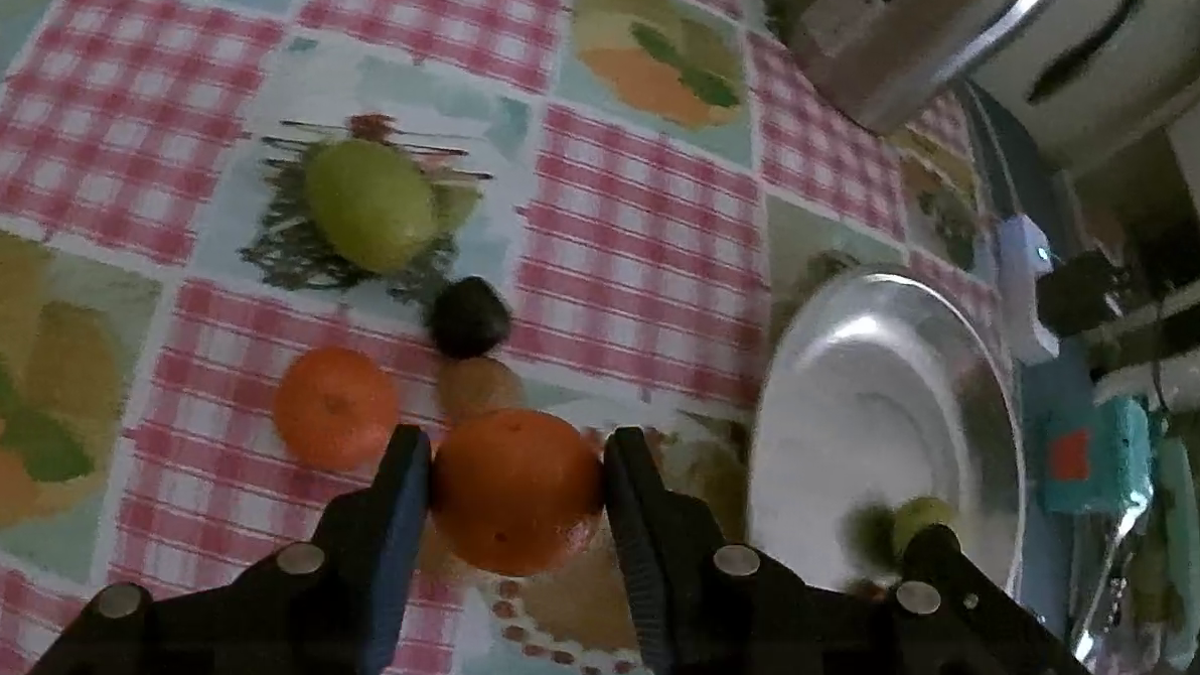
[request] How wide does the green fruit @ (373,204) measure? In m, please.
[reply] around 0.049 meters
[request] Looking at this photo, is the orange @ (512,477) or the green fruit @ (373,204) farther from where the picture was taken?
[reply] the green fruit
[request] Could you tell me how far apart the orange @ (512,477) and the green fruit @ (373,204) really are? In m, please.
[reply] around 0.118 meters
